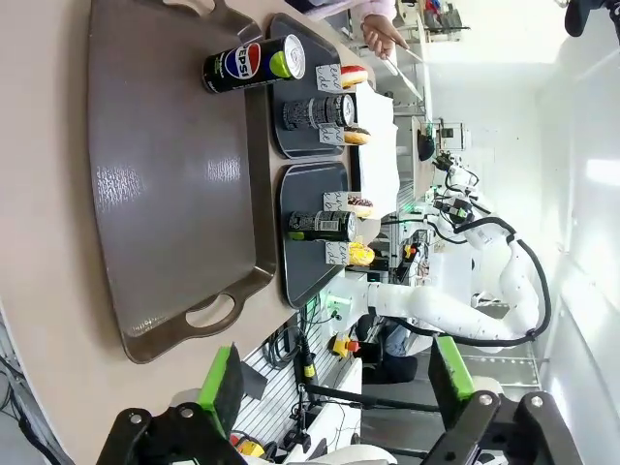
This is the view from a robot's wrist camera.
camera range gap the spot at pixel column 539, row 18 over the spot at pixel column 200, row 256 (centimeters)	289.6
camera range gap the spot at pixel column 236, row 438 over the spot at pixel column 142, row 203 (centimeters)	37.6
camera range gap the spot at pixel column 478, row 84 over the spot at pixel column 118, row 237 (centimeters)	380.3
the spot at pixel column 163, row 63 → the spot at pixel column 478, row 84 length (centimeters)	488.8
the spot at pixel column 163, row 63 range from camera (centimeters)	32.8
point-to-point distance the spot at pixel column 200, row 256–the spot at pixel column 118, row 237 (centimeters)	12.2
